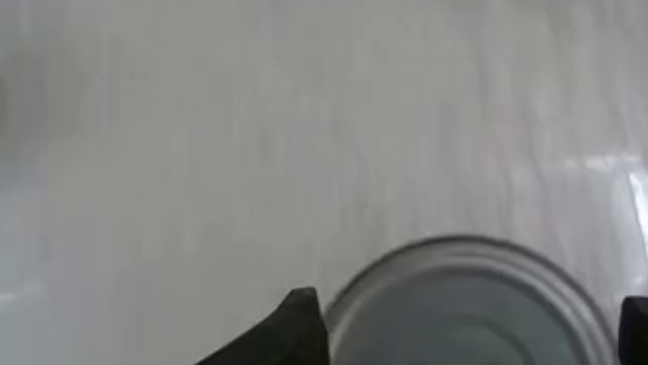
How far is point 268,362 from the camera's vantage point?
8.0 cm

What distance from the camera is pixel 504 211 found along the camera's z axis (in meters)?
0.20

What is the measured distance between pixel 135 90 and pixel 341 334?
129mm

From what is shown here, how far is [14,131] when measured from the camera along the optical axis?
250 millimetres

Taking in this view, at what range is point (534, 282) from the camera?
0.502 ft

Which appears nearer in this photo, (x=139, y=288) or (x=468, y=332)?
(x=468, y=332)

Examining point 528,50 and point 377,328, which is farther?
point 528,50

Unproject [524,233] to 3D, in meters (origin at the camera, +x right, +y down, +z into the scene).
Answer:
(0.065, 0.016, 0.200)

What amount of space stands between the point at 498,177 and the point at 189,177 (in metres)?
0.11

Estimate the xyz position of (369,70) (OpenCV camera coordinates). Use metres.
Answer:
(0.017, -0.039, 0.225)

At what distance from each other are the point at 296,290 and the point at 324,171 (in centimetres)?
4.1

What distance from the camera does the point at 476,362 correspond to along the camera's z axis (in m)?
0.15

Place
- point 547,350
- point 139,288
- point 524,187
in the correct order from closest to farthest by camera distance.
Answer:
point 547,350, point 524,187, point 139,288

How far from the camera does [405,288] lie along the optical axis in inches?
6.36

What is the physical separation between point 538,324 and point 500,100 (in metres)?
0.09

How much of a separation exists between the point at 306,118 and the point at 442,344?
0.10m

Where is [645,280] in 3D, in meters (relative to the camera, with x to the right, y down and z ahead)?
(0.101, 0.031, 0.188)

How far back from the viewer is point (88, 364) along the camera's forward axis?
0.22 meters

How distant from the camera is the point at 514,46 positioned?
215 millimetres

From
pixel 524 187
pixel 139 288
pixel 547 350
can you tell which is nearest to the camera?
pixel 547 350

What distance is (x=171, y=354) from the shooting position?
0.715ft

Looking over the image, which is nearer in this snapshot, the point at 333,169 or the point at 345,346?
the point at 345,346
